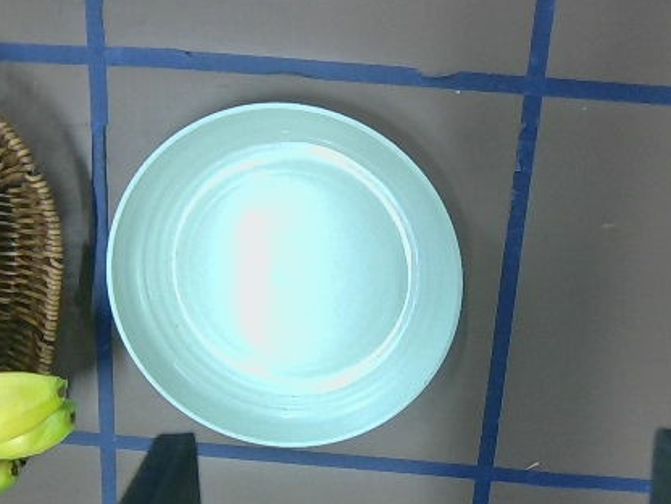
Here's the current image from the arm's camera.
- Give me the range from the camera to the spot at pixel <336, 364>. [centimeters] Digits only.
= 44.7
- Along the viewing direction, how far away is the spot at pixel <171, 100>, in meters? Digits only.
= 0.424
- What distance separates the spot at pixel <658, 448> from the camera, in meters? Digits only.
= 0.138
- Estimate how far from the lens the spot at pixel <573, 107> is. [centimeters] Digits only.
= 40.6
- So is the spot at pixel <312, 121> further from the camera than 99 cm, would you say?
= no
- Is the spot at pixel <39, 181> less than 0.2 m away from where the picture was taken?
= no
